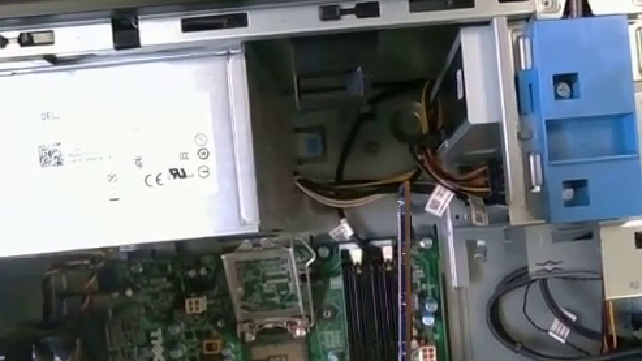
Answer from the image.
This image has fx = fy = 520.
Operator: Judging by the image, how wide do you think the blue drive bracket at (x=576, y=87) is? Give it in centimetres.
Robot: Close to 4.4 cm.
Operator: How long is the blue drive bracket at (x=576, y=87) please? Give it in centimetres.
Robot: I'd say 8.1 cm.
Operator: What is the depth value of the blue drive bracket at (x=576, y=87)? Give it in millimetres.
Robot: Close to 208 mm.
